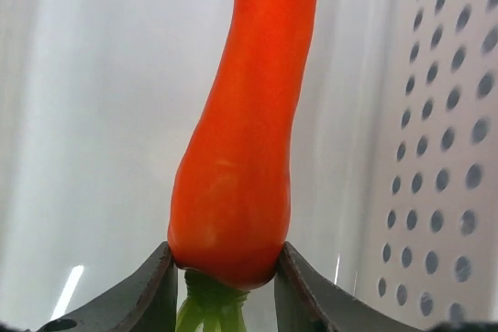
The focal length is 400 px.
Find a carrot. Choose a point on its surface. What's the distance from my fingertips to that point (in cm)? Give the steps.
Where the fingertips would meet: pixel (227, 249), depth ~ 15.0 cm
Carrot: pixel (229, 212), depth ~ 11.7 cm
Forward = object depth - fingertip depth = 11.7 - 15.0 = -3.3 cm
Right of the fingertips ~ 0.1 cm
Down from the fingertips ~ -1.5 cm
Total distance = sqrt(forward**2 + right**2 + down**2) = sqrt((-3.3)**2 + 0.1**2 + (-1.5)**2) = 3.6 cm
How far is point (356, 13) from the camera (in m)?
0.191
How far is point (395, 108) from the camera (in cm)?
17.8
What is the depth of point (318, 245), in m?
0.190
